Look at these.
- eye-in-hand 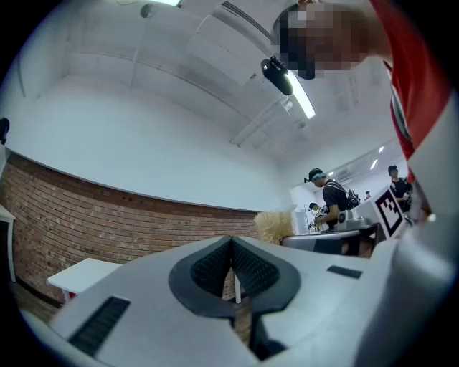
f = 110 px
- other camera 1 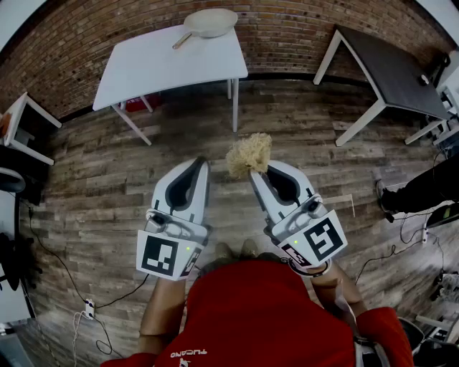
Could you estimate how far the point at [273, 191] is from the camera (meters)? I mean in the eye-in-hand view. Depth: 2.65 m.
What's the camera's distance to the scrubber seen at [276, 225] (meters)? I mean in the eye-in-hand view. Its depth is about 0.13 m.
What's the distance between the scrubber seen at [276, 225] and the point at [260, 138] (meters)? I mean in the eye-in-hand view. Approximately 2.88 m.
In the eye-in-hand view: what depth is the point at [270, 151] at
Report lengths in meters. It's about 3.09 m away.
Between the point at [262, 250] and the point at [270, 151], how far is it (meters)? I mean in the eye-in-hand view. They're about 3.40 m apart.
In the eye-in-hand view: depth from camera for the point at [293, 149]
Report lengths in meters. 3.09 m, roughly.
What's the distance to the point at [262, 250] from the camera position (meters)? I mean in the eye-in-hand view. It's 0.07 m away.
